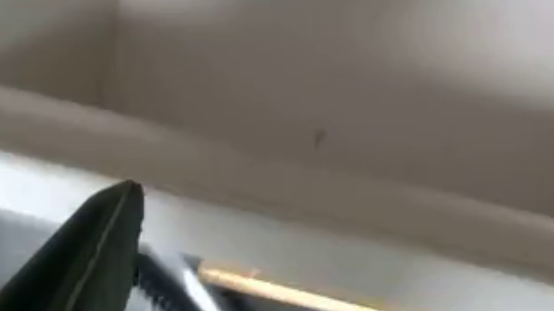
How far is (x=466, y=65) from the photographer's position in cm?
34.3

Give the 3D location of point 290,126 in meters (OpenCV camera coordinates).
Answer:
(0.009, -0.017, 0.354)

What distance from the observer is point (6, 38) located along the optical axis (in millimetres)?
265

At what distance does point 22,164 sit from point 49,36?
113 mm

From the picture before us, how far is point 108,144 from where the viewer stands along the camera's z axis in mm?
225

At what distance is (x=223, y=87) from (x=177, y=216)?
0.170 m

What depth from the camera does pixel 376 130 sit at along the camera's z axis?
34.8 cm

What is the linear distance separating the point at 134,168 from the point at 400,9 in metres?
0.198

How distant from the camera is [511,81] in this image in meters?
0.340

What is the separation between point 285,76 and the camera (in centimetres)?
35.6

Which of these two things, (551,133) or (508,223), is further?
(551,133)

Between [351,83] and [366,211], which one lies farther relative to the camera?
[351,83]

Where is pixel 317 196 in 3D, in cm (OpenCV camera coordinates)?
(1.5, 1.5, 21.3)

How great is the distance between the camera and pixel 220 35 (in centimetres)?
36.1

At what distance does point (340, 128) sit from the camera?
35.1 cm

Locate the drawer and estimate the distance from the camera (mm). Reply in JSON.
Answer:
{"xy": [380, 92], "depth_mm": 349}

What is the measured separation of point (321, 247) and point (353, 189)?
2.8 cm
